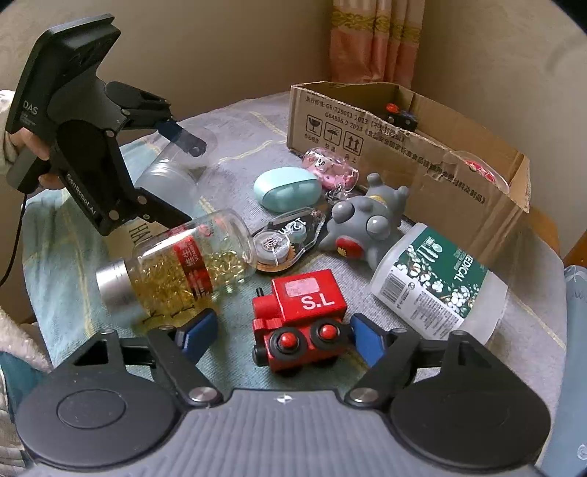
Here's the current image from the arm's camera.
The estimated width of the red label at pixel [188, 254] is 12 mm.
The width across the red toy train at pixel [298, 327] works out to 46 mm.
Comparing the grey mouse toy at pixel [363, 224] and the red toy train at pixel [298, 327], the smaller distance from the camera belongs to the red toy train.
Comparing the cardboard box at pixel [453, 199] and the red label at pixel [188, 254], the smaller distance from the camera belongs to the red label.
